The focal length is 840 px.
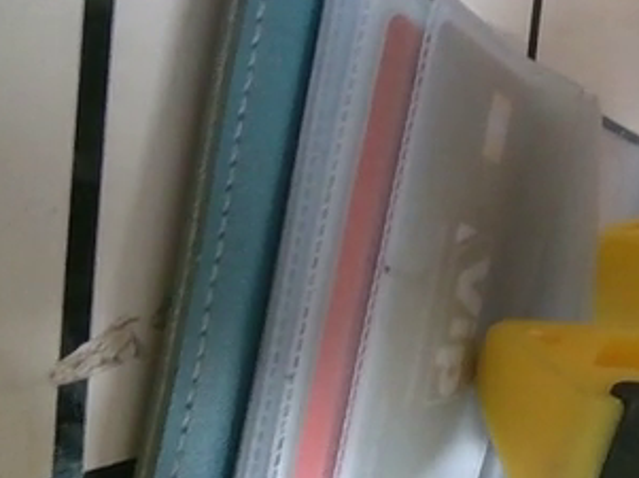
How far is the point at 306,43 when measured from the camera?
0.352 ft

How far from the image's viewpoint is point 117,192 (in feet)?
0.330

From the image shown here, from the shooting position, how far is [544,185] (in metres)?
0.156

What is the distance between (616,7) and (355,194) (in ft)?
0.393

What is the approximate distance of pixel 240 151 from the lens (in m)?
0.103

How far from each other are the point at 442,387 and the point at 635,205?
0.085m

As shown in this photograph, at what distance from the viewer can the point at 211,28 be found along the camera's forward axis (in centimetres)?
10.8

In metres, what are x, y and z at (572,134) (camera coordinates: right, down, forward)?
(0.051, -0.021, 0.164)

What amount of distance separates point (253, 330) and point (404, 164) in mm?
32

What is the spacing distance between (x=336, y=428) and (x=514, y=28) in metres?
0.089

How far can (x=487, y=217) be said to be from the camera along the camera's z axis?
0.140m

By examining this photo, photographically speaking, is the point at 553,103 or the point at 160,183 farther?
the point at 553,103

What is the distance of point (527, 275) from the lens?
15.5 centimetres

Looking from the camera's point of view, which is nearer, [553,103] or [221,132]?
[221,132]

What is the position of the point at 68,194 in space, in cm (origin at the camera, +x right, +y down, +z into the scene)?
(-2.7, -0.5, 9.6)

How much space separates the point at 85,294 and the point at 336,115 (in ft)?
0.121

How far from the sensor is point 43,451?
9.8cm

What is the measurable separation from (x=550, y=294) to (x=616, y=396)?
0.175 feet

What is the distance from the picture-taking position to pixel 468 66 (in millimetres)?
128

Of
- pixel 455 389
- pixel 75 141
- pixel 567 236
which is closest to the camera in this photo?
pixel 75 141

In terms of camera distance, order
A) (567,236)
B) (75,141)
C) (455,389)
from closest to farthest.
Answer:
(75,141) → (455,389) → (567,236)

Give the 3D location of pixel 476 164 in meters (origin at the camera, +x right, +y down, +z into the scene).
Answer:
(0.026, -0.012, 0.135)

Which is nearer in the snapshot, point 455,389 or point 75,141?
point 75,141
